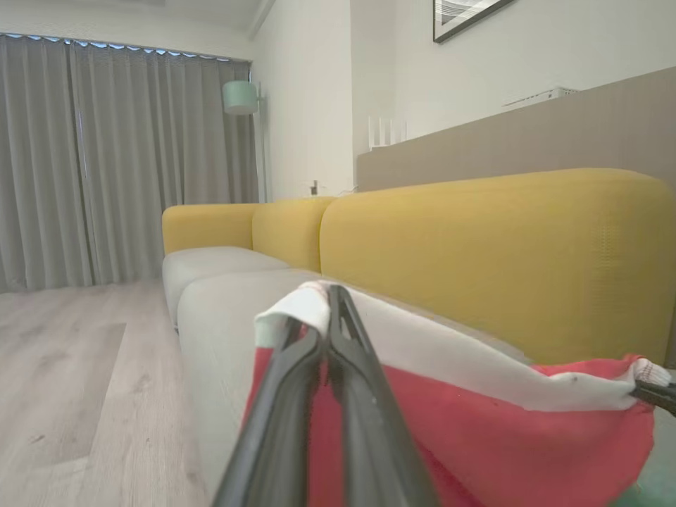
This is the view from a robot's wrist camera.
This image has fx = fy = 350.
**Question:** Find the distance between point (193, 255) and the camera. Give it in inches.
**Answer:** Maybe 77.1 in.

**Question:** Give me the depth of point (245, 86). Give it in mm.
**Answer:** About 2827 mm from the camera.

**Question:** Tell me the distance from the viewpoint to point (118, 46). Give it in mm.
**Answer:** Roughly 2862 mm from the viewpoint.

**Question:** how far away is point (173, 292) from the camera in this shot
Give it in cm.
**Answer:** Depth: 146.8 cm.

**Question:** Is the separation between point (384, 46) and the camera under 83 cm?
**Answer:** No

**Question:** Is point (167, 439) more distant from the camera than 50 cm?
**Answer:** Yes

